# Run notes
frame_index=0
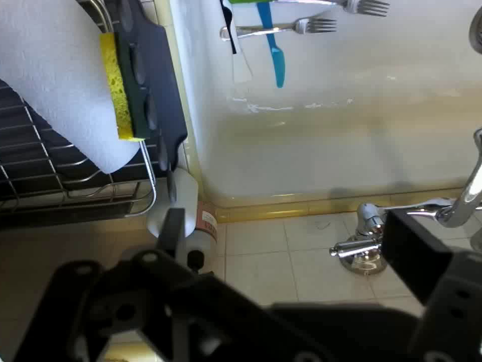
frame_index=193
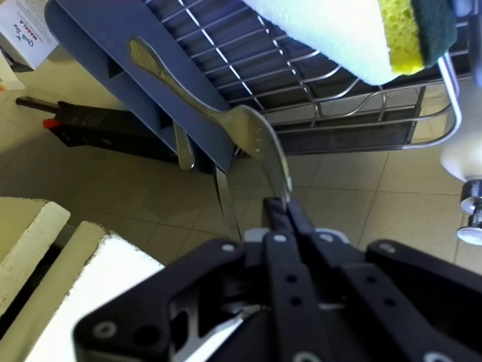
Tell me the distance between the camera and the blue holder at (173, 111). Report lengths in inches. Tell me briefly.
Somewhere near 18.4 inches.
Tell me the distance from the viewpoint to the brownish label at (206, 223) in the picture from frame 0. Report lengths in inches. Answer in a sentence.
I'd estimate 24.6 inches.
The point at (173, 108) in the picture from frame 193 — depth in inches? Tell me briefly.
18.5 inches from the camera.
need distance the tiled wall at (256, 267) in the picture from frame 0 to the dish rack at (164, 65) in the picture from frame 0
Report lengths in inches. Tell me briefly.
Around 14.0 inches, point to point.
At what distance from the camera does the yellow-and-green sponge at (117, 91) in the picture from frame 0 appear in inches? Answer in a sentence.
I'd say 15.5 inches.
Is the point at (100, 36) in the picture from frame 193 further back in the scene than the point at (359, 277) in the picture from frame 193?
yes
